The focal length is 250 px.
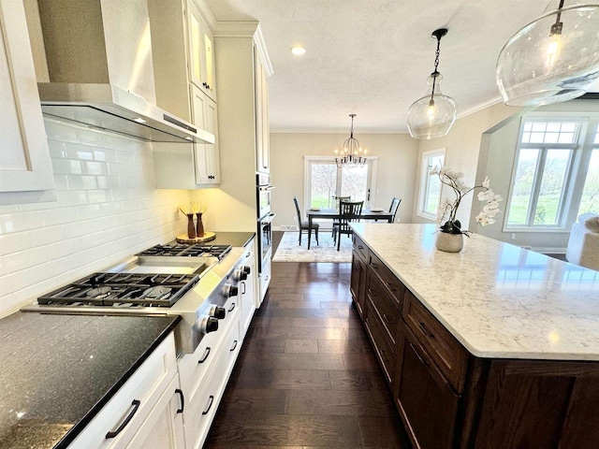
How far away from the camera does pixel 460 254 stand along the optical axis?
1773mm

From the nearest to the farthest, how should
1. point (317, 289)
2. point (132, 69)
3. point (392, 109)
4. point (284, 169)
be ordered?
1. point (132, 69)
2. point (317, 289)
3. point (392, 109)
4. point (284, 169)

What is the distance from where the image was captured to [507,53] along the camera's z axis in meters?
1.26

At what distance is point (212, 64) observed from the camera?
2148mm

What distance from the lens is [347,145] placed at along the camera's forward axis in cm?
641

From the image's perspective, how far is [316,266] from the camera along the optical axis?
4.16 meters

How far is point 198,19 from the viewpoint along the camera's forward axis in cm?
184

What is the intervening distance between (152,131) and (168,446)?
5.02 ft

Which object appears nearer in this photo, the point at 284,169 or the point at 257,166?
the point at 257,166

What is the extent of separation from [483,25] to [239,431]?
11.5 ft

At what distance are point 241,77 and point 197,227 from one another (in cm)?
141

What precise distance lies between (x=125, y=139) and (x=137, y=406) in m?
1.53

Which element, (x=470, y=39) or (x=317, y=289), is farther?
(x=317, y=289)

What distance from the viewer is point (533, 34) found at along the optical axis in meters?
1.16

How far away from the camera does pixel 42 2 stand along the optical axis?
0.96 meters

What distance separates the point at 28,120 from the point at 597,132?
7427 millimetres

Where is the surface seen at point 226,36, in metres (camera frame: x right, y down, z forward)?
(-0.64, -1.65, 2.15)

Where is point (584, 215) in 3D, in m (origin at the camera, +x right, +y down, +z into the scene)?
(4.59, -0.14, 3.95)

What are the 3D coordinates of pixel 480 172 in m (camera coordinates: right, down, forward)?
(3.23, -0.93, 4.38)

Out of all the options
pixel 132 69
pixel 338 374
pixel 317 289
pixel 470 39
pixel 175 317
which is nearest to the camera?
pixel 175 317

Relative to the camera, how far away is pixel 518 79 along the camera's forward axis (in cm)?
128

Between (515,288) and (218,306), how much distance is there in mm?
1511

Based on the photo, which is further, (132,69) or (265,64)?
(265,64)
